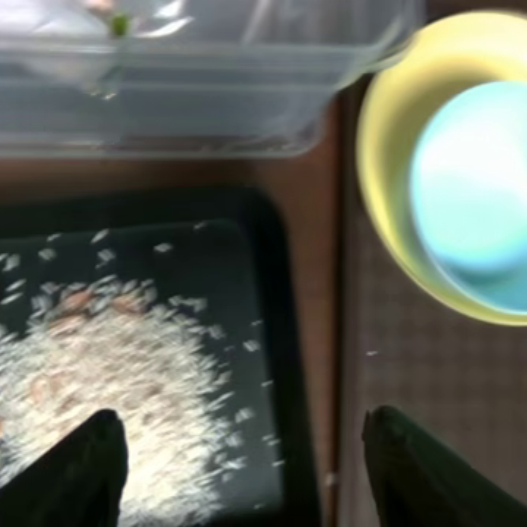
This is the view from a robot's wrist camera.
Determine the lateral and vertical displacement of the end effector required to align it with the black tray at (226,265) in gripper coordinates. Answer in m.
Shift 0.008 m left and 0.042 m down.

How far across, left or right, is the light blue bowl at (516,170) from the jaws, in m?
0.168 m right, approximately.

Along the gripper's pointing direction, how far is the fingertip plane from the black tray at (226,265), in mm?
161 mm.

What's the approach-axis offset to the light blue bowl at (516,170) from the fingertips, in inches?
Around 8.4 in to go.

